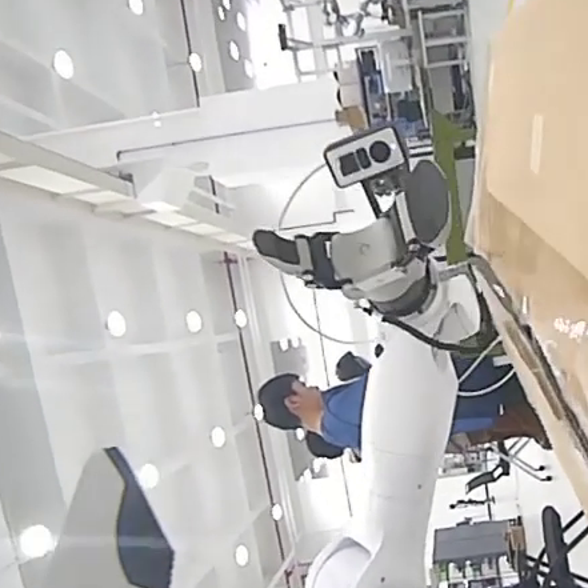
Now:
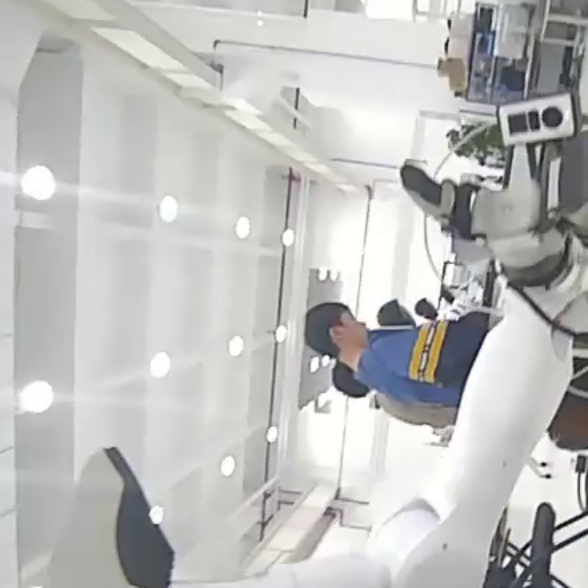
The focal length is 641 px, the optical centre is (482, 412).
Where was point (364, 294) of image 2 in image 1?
[328, 352]
